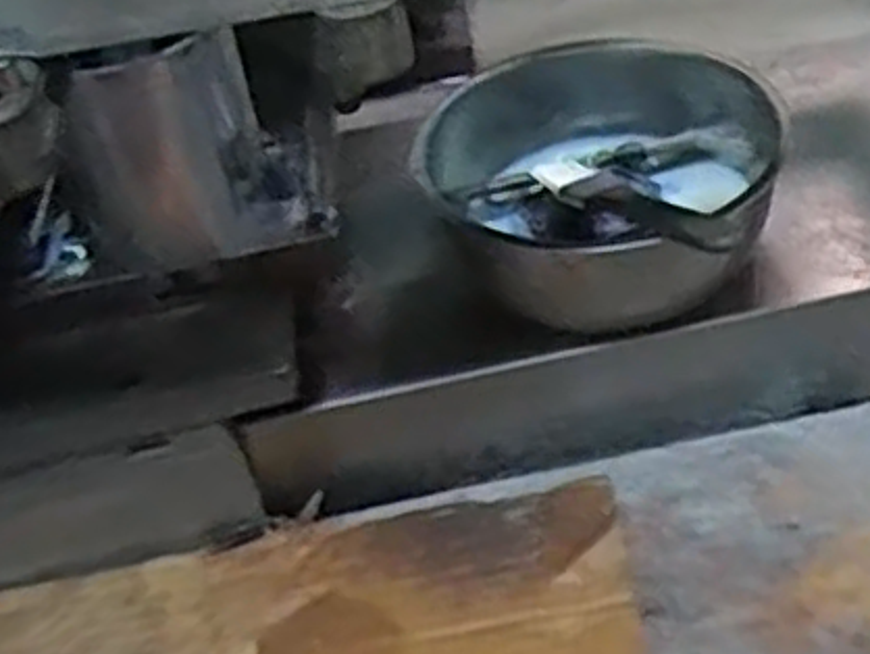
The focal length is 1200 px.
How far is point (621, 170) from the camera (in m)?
0.596
